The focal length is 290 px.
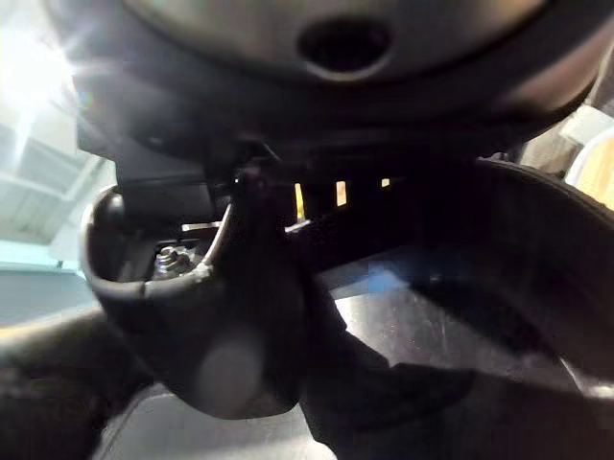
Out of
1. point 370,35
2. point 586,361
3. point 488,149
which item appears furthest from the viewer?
point 586,361

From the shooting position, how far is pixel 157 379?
6.1 cm

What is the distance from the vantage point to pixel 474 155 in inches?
2.66

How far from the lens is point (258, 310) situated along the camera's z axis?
6.1 cm

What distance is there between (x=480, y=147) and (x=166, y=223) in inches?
2.78

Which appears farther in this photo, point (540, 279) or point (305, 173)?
point (540, 279)

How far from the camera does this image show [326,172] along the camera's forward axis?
72 mm

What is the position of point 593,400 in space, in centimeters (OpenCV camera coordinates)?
(8.7, 5.1, 8.7)

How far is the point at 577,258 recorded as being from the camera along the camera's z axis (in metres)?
0.097

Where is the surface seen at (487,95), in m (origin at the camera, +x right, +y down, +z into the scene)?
(0.030, -0.024, 0.050)

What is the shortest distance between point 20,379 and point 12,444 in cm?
1.5

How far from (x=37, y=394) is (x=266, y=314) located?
6.0 centimetres

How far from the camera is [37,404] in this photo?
0.222 ft

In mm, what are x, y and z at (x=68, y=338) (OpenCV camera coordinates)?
(-62, 26, 73)

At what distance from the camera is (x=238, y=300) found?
56 mm

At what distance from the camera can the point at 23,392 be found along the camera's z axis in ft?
0.219

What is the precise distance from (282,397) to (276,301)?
0.023 meters

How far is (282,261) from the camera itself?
0.238 feet

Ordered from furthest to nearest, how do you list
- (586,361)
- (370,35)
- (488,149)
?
(586,361), (488,149), (370,35)

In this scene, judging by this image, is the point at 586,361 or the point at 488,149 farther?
the point at 586,361

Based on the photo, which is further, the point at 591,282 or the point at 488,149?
the point at 591,282

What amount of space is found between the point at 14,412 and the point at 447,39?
116mm
